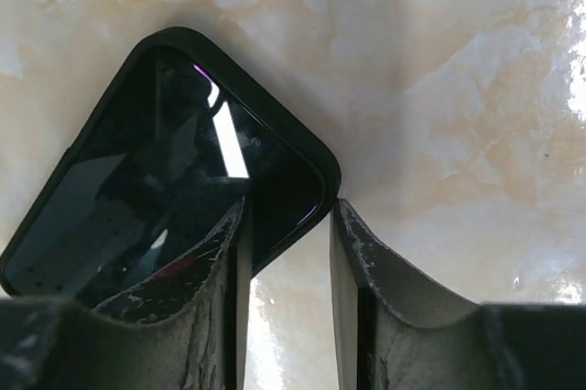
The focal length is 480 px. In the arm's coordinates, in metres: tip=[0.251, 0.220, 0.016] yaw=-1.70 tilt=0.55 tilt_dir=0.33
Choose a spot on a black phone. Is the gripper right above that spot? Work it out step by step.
Black phone: at (190, 142)
Spot straight below the gripper: (292, 208)
Error right in the picture ≈ -0.033 m
Error up in the picture ≈ 0.019 m
Picture right, in the arm's axes = (cos(yaw), sin(yaw)) = (cos(-1.70), sin(-1.70)) = (-0.129, -0.992)
Picture up, in the arm's axes = (-sin(yaw), cos(yaw)) = (0.992, -0.129)
Move = error right × picture right + error up × picture up = -0.033 × (-0.129, -0.992) + 0.019 × (0.992, -0.129) = (0.023, 0.030) m
Target = tip + move = (0.251, 0.220) + (0.023, 0.030) = (0.274, 0.250) m
Distance to move = √(0.023² + 0.030²) = 0.038 m
Lined up (within 0.02 m)? 0.038 ≥ 0.02, so no
